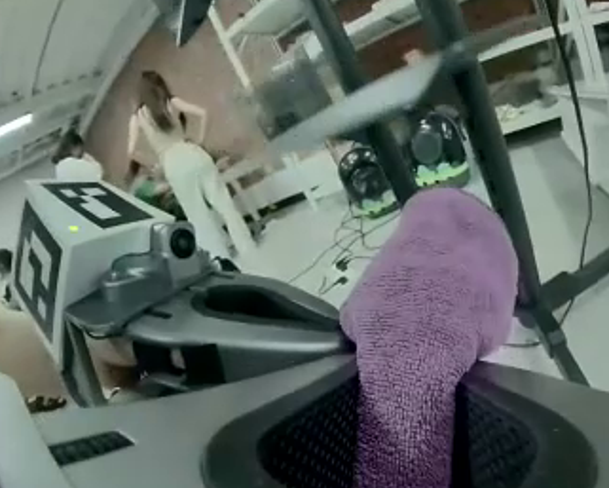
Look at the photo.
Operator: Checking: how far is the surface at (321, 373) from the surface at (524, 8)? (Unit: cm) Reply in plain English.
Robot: The real-world distance between the surface at (321, 373) and the surface at (524, 8) is approximately 239.8 cm.
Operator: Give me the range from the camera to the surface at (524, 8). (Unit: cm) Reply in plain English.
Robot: The surface at (524, 8) has a depth from the camera of 116.5 cm.
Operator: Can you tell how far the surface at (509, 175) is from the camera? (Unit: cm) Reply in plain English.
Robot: The z-distance from the camera to the surface at (509, 175) is 33.4 cm.
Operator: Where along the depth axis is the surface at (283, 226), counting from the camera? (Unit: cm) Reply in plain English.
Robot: The depth of the surface at (283, 226) is 253.4 cm.
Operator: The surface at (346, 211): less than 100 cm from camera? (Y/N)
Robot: N.
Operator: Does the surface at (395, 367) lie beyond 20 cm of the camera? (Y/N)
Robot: N.
